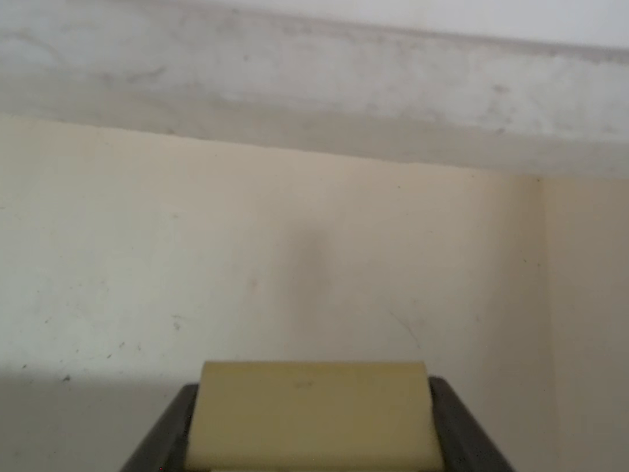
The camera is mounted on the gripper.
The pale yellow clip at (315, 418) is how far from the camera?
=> Roughly 0.076 metres.
